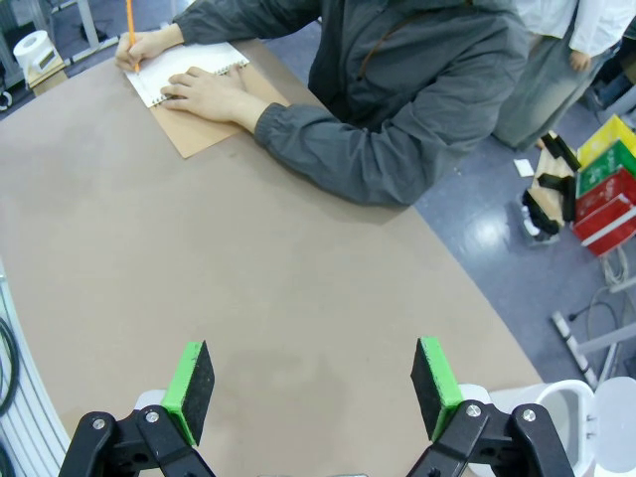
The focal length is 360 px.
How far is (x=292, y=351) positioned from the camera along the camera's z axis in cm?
43.2

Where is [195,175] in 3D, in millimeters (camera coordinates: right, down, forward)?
(-183, -103, 506)

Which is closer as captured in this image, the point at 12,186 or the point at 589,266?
the point at 12,186

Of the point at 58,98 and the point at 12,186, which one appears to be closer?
the point at 12,186

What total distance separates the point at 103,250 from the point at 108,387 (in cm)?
18.4

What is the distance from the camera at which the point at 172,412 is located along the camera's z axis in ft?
0.300

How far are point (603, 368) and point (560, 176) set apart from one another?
1234 mm

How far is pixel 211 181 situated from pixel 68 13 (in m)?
2.830

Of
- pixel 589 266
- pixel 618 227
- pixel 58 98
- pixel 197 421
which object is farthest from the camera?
pixel 589 266

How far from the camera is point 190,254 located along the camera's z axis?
458 mm

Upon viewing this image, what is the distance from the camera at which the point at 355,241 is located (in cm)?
50.7

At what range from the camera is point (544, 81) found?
140.4 centimetres

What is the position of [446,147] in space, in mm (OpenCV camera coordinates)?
(173, -132, 458)

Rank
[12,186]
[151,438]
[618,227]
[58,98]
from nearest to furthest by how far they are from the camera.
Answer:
[151,438]
[12,186]
[58,98]
[618,227]

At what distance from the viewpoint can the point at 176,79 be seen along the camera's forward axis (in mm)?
540

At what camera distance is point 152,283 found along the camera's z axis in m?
0.433

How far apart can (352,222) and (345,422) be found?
276 millimetres

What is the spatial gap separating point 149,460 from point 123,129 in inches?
22.64

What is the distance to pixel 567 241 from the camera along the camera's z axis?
5.847ft

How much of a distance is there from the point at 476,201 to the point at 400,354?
1.521 meters

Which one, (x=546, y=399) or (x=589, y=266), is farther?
(x=589, y=266)

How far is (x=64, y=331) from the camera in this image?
0.382m

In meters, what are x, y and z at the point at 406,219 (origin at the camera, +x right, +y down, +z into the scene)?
(0.134, -0.039, 0.539)
